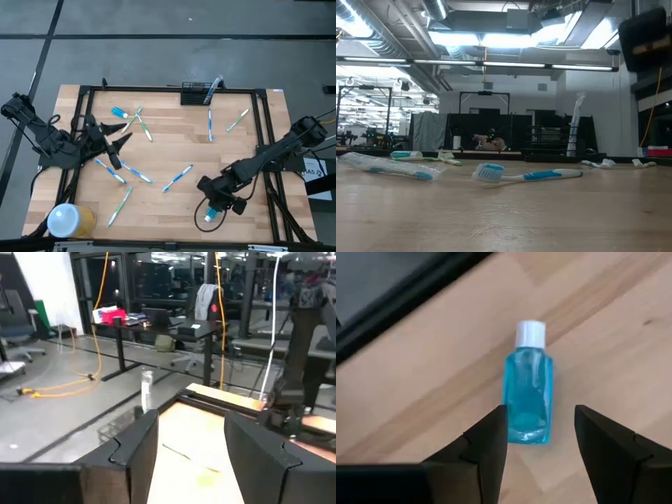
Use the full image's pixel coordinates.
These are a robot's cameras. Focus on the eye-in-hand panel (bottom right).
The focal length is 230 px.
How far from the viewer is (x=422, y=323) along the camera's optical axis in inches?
8.19

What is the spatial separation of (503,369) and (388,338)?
11.0 cm

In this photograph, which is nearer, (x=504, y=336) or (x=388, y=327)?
(x=504, y=336)

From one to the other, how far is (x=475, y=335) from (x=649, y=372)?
0.144 metres

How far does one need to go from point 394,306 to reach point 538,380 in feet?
0.486

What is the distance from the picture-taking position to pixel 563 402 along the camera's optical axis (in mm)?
178

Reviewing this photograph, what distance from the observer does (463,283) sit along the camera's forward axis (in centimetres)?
20.3

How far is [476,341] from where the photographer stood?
197mm

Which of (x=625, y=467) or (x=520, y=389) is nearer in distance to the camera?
(x=625, y=467)

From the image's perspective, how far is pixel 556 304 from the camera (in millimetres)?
184

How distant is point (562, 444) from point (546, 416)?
30 millimetres

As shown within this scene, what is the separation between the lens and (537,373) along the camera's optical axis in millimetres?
166

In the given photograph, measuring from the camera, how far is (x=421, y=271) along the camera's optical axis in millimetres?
211

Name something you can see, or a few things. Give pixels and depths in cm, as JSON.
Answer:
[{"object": "white cap", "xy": [530, 335], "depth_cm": 16.7}]

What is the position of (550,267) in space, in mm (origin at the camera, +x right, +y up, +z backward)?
(39, 93, -188)

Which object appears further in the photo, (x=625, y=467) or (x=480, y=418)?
(x=480, y=418)

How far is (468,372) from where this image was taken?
0.644ft

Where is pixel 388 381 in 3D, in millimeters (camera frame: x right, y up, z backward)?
(-102, -3, -211)
